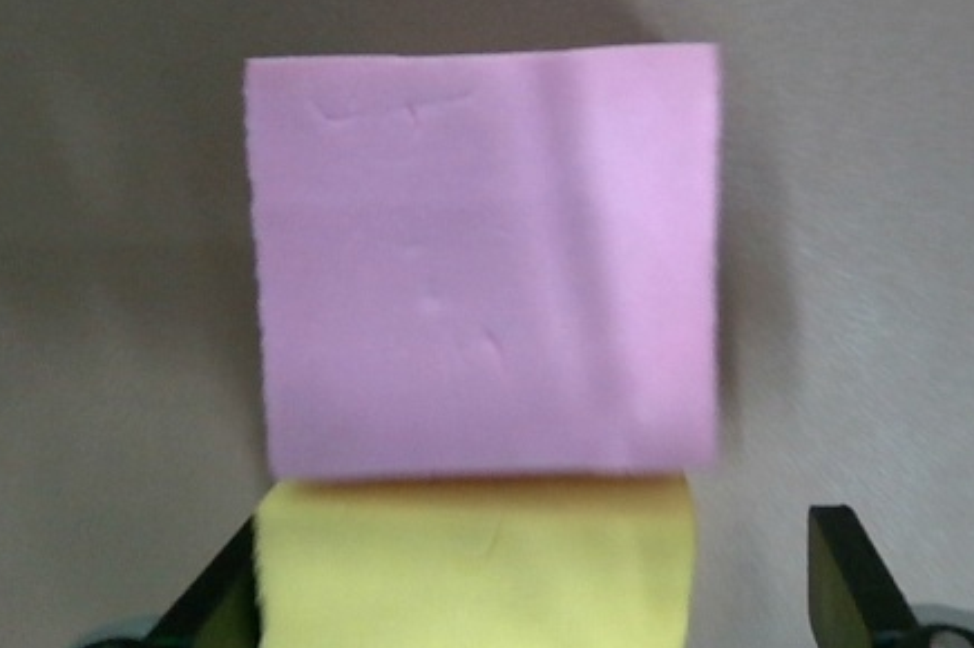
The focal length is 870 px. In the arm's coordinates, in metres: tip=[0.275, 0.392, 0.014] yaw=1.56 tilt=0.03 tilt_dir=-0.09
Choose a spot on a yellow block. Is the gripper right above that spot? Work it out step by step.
Yellow block: pixel (474, 604)
Where the gripper would land: (556, 519)
Gap right in the picture: about -0.009 m
Gap up in the picture: about 0.009 m (measured in the arm's xy plane; from this camera angle, the point appears below the landing spot)
Picture right, in the arm's axes = (cos(yaw), sin(yaw)) = (cos(1.56), sin(1.56)) = (0.011, 1.000)
Picture up, in the arm's axes = (-sin(yaw), cos(yaw)) = (-1.000, 0.011)
Move = gap right * picture right + gap up * picture up = -0.009 * (0.011, 1.000) + 0.009 * (-1.000, 0.011) = (-0.009, -0.009) m
New position = tip + move = (0.275, 0.392) + (-0.009, -0.009) = (0.266, 0.383) m
Distance to move = sqrt((-0.009)^2 + (-0.009)^2) = 0.013 m
Lined up (within 0.02 m)? 0.013 < 0.02, so yes
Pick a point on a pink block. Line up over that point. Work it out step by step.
Pink block: pixel (485, 258)
Where the gripper would land: (556, 519)
Gap right in the picture: about -0.006 m
Gap up in the picture: about 0.060 m
Picture right, in the arm's axes = (cos(yaw), sin(yaw)) = (cos(1.56), sin(1.56)) = (0.011, 1.000)
Picture up, in the arm's axes = (-sin(yaw), cos(yaw)) = (-1.000, 0.011)
Move = gap right * picture right + gap up * picture up = -0.006 * (0.011, 1.000) + 0.060 * (-1.000, 0.011) = (-0.060, -0.005) m
New position = tip + move = (0.275, 0.392) + (-0.060, -0.005) = (0.215, 0.387) m
Distance to move = sqrt((-0.060)^2 + (-0.005)^2) = 0.060 m
Already lined up (within 0.02 m)? 0.060 >= 0.02, so no
